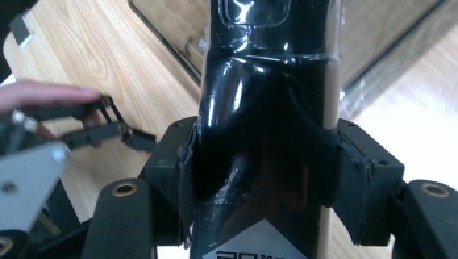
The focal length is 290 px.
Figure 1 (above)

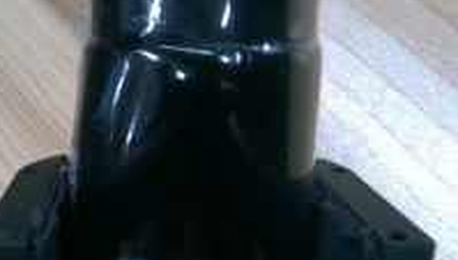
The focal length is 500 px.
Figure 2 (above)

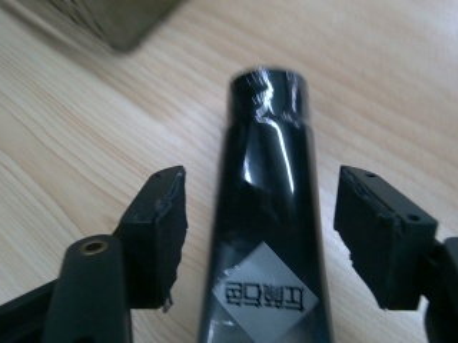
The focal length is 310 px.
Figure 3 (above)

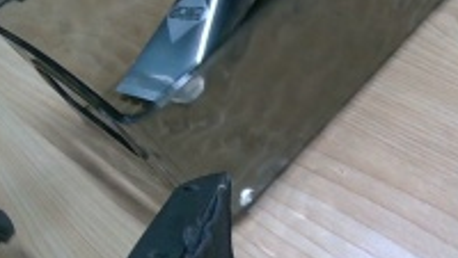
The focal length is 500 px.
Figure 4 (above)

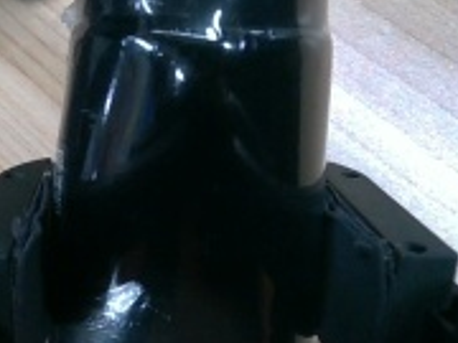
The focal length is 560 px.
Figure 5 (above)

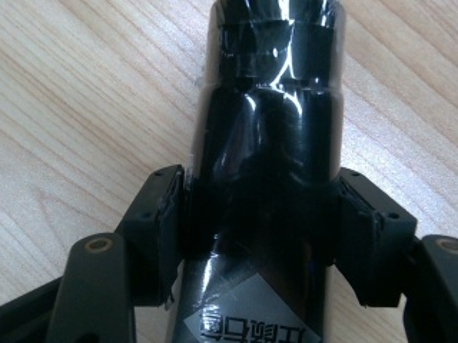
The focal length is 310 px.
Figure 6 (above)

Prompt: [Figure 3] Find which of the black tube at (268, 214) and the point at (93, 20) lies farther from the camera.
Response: the point at (93, 20)

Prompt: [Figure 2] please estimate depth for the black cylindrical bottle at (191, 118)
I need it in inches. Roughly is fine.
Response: 3 inches

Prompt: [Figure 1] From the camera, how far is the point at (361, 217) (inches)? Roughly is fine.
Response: 3 inches

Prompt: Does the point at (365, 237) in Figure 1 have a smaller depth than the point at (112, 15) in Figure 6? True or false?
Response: true

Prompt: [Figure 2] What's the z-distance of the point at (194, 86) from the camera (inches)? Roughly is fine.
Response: 3 inches

